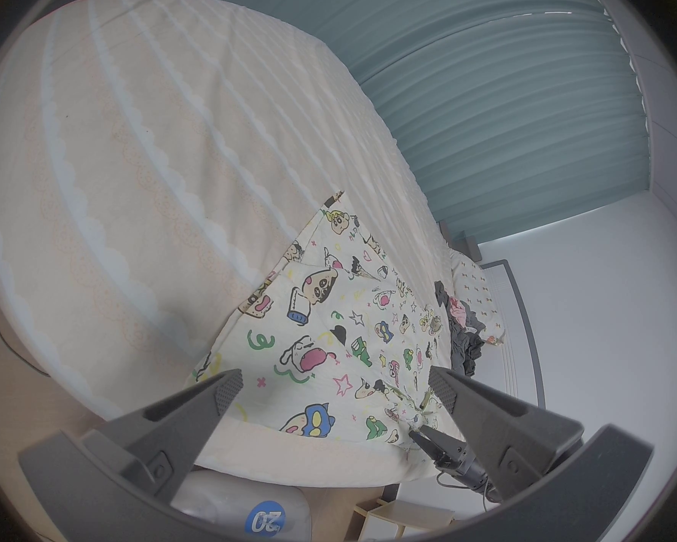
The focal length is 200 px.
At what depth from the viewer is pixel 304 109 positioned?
0.322 metres

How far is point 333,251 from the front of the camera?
27.3 cm

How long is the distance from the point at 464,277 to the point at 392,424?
121.2 centimetres

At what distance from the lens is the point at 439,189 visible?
1.439m

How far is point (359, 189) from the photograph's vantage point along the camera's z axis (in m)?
0.403

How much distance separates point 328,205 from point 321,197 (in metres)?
0.016

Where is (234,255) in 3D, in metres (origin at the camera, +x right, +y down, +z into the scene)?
(-0.090, -0.013, 0.159)

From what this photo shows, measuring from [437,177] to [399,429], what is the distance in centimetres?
164.4

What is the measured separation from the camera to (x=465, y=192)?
1386 millimetres

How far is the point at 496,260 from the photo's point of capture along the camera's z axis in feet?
4.727

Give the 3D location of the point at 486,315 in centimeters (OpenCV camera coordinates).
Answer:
(90.0, 26.9, 102.0)

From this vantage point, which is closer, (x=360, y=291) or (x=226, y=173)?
(x=226, y=173)

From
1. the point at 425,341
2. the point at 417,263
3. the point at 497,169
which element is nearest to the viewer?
the point at 425,341

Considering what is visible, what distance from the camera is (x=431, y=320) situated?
54.1cm

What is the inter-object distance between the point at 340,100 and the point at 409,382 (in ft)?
2.628

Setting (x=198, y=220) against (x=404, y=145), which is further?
(x=404, y=145)

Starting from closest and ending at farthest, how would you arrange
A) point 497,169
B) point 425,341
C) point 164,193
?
point 164,193, point 425,341, point 497,169

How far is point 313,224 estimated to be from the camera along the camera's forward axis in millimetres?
255

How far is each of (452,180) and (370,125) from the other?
1020 millimetres

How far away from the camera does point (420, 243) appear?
69.1 cm

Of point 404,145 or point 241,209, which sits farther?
point 404,145

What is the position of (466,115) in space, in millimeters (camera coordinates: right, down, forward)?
(874, -1057, 987)

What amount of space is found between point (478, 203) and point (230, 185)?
1.854 metres
